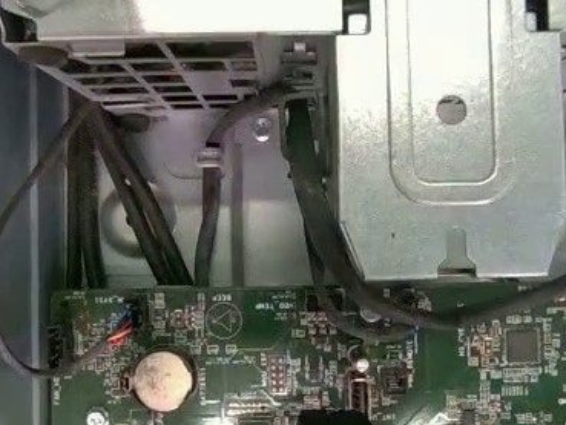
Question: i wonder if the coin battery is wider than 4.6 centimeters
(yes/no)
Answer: No.

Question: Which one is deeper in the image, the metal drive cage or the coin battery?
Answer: The coin battery.

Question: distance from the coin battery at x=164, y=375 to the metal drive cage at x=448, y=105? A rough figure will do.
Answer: 13 centimeters.

